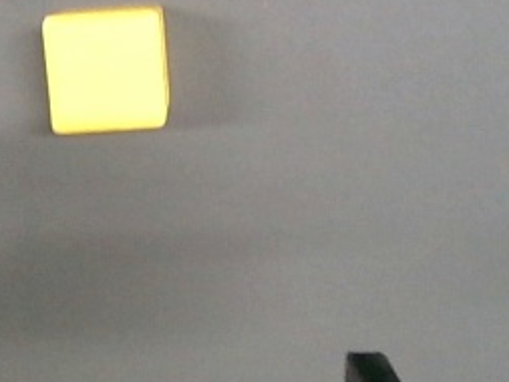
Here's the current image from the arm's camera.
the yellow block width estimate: 0.05 m
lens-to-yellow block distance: 0.32 m
